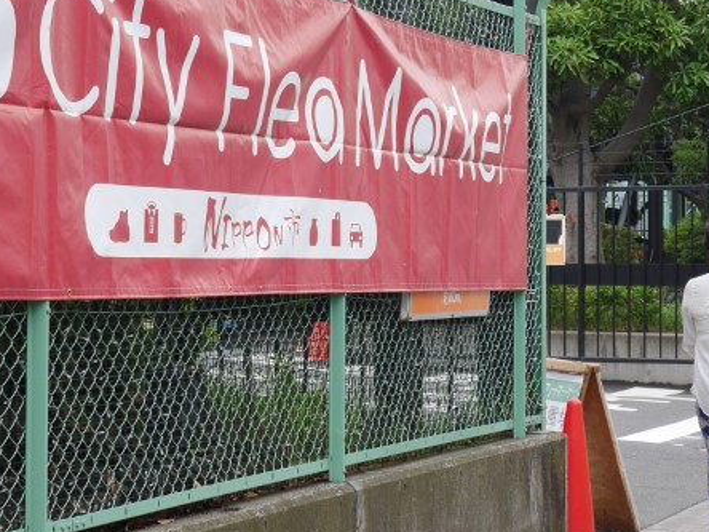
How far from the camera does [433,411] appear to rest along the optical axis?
8042 mm

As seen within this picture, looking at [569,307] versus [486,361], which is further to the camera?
[569,307]

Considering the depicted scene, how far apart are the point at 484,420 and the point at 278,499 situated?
7.62ft

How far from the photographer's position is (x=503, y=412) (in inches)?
348

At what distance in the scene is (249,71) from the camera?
617cm

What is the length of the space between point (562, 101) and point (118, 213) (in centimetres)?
2703

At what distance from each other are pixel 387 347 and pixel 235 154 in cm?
175

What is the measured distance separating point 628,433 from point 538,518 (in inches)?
238

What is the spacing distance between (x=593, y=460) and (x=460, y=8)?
9.44 ft

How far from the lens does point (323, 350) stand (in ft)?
22.7

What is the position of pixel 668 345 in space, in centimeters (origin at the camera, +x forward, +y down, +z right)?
(2087, 92, 363)

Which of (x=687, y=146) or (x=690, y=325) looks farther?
(x=687, y=146)

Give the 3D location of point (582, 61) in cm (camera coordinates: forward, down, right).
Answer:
(2826, -325, 360)

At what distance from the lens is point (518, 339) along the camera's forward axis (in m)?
8.89

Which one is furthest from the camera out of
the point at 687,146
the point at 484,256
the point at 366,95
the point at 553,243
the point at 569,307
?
the point at 687,146

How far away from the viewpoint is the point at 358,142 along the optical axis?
703 cm

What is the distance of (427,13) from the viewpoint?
794 cm

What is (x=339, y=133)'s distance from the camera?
22.5 feet

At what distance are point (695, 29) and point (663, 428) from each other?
579 inches

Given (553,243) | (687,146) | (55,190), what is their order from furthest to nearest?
(687,146), (553,243), (55,190)

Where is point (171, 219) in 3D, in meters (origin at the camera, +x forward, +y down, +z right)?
(5.72, -0.15, -0.59)

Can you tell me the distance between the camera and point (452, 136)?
26.2ft
